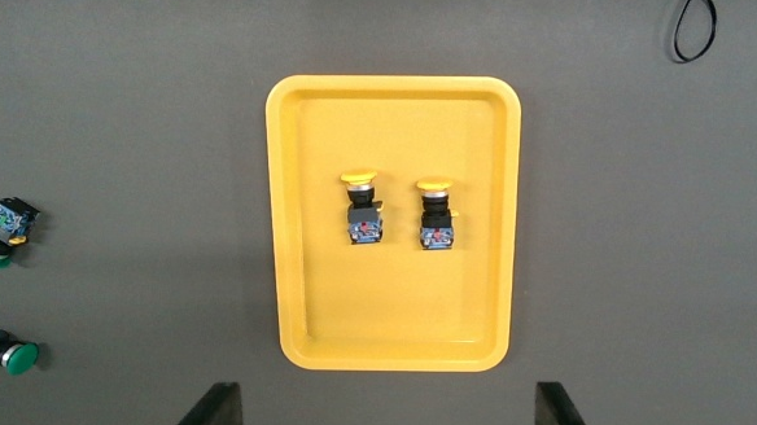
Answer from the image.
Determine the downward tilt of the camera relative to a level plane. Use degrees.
77°
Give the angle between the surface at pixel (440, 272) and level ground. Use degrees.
0°
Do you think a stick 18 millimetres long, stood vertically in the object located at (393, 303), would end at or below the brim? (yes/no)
Yes
